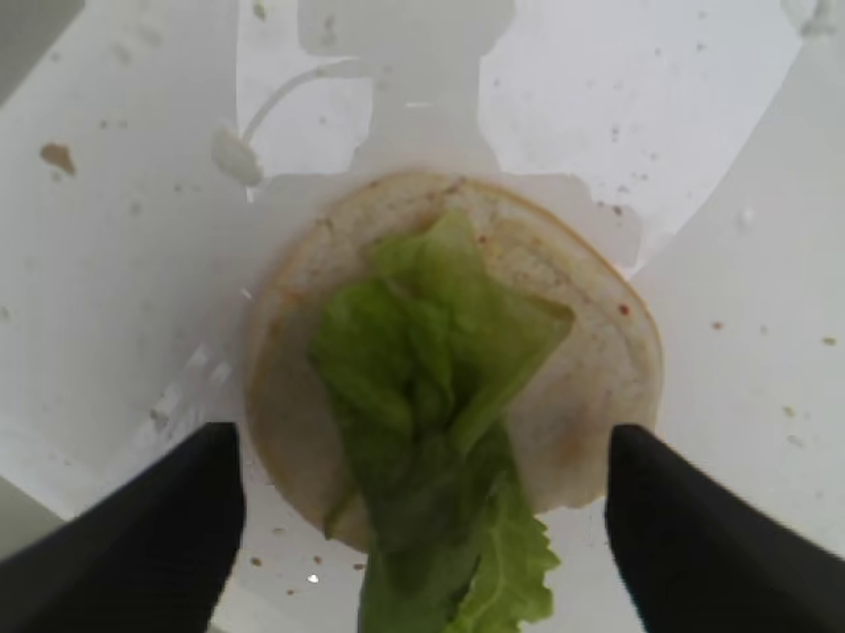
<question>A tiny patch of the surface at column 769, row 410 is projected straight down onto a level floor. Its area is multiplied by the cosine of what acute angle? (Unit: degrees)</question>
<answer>0°.</answer>
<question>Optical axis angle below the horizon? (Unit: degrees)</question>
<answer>65°.</answer>
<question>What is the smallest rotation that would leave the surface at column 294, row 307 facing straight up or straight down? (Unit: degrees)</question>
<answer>15°.</answer>
